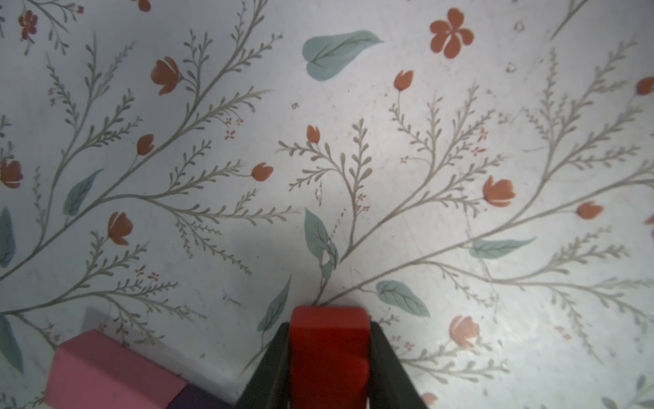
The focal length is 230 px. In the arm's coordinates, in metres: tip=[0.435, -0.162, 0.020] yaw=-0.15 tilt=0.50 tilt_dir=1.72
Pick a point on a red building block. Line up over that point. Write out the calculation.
Red building block: pixel (329, 353)
Spot straight below the gripper: (326, 333)
Error right in the image ≈ 0.002 m
Error up in the image ≈ 0.000 m
Image right, in the arm's axes = (cos(yaw), sin(yaw)) = (cos(-0.15), sin(-0.15)) = (0.989, -0.149)
Image up, in the arm's axes = (-sin(yaw), cos(yaw)) = (0.149, 0.989)
Move = error right × image right + error up × image up = 0.002 × (0.989, -0.149) + 0.000 × (0.149, 0.989) = (0.002, 0.000) m
New position = tip + move = (0.435, -0.162) + (0.002, 0.000) = (0.437, -0.162) m
Length of the move = √(0.002² + 0.000²) = 0.002 m
Lined up before moving (within 0.02 m)? 0.002 < 0.02, so yes
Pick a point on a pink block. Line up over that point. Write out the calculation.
Pink block: pixel (106, 368)
Spot straight below the gripper: (326, 333)
Error right in the image ≈ -0.100 m
Error up in the image ≈ -0.018 m
Image right, in the arm's axes = (cos(yaw), sin(yaw)) = (cos(-0.15), sin(-0.15)) = (0.989, -0.149)
Image up, in the arm's axes = (-sin(yaw), cos(yaw)) = (0.149, 0.989)
Move = error right × image right + error up × image up = -0.100 × (0.989, -0.149) + (-0.018) × (0.149, 0.989) = (-0.102, -0.003) m
New position = tip + move = (0.435, -0.162) + (-0.102, -0.003) = (0.333, -0.165) m
Length of the move = √((-0.102)² + (-0.003)²) = 0.102 m
Lined up before moving (within 0.02 m)? 0.102 ≥ 0.02, so no
